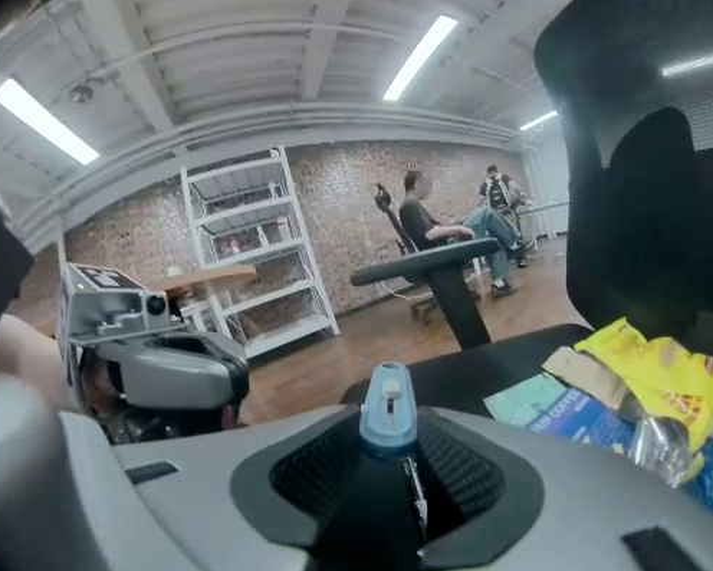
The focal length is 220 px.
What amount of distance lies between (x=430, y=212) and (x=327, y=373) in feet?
9.123

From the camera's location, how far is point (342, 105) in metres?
2.184

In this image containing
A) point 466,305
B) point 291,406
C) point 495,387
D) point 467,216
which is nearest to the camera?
point 495,387

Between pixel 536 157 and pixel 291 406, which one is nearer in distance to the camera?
pixel 291 406

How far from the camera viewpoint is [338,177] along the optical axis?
2.705 meters

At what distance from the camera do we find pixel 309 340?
218.9 centimetres

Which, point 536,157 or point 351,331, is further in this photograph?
point 536,157

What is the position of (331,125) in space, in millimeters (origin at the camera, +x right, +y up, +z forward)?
(-401, 2184, 2640)

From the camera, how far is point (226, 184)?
1.996 metres

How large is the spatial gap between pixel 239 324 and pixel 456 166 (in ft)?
13.292

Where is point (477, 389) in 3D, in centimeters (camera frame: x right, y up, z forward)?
(14.7, -12.8, 22.3)

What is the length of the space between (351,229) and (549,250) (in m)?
3.087

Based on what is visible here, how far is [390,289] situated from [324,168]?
1.814m

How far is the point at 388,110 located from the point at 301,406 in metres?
3.325

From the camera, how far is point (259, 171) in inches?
78.84

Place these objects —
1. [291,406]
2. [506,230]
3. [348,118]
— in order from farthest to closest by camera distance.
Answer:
[348,118]
[506,230]
[291,406]

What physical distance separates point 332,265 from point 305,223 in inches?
23.71

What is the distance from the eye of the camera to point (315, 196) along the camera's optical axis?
262.1 centimetres

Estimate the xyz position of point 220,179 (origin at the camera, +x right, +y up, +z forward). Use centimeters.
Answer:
(-131.8, 101.1, 184.7)

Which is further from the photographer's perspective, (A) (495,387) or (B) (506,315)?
(B) (506,315)

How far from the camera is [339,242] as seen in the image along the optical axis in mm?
2713

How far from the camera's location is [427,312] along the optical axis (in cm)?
164.2

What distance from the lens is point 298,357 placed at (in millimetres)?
1801
